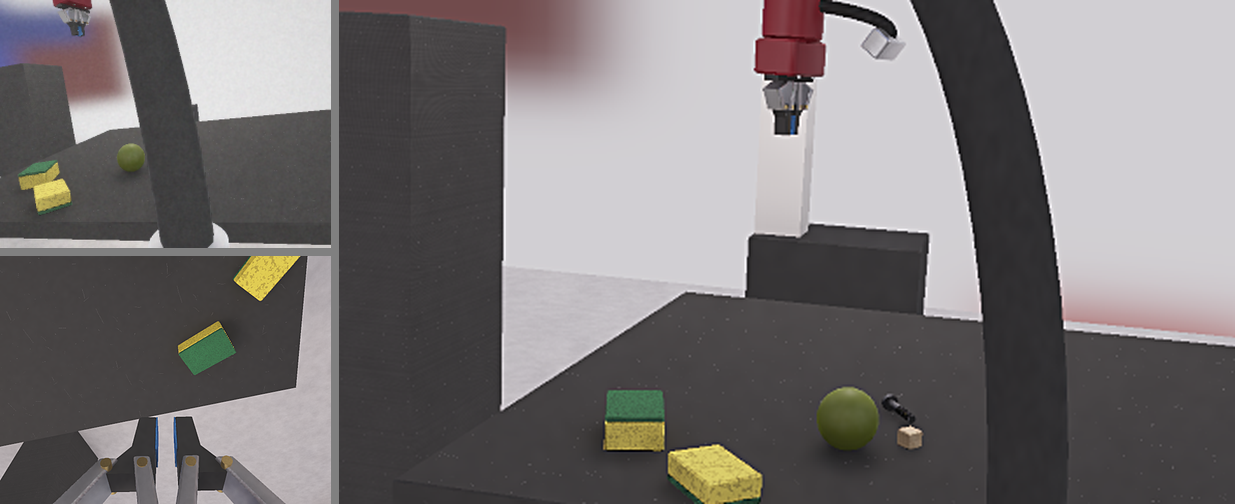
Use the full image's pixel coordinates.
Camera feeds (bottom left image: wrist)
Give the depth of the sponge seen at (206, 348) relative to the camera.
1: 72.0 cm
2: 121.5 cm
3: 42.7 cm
3
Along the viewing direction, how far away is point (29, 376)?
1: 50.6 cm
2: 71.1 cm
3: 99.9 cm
1
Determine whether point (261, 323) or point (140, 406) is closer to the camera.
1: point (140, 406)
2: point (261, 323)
2
